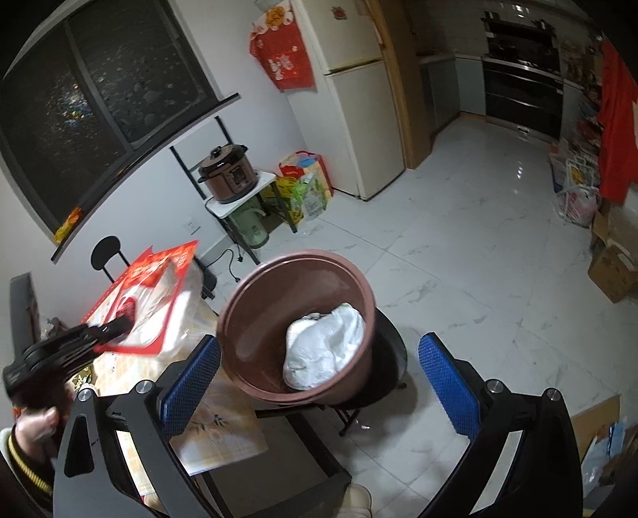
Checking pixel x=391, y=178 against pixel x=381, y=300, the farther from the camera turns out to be pixel x=391, y=178.
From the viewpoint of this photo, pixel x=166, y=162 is 118 centimeters away.
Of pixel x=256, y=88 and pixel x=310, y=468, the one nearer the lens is pixel x=310, y=468.
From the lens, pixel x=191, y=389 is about 8 centimeters away.
